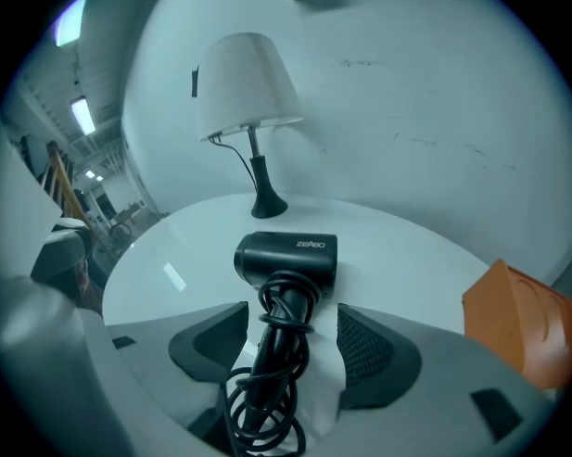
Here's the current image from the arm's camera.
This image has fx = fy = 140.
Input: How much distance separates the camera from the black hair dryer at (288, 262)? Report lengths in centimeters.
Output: 13.8 cm
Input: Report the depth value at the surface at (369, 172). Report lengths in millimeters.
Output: 283 mm
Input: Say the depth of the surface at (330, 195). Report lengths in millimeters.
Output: 368 mm
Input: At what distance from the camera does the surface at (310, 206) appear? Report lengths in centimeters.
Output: 35.7 cm
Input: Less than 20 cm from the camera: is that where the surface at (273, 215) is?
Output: no
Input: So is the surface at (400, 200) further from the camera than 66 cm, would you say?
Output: no
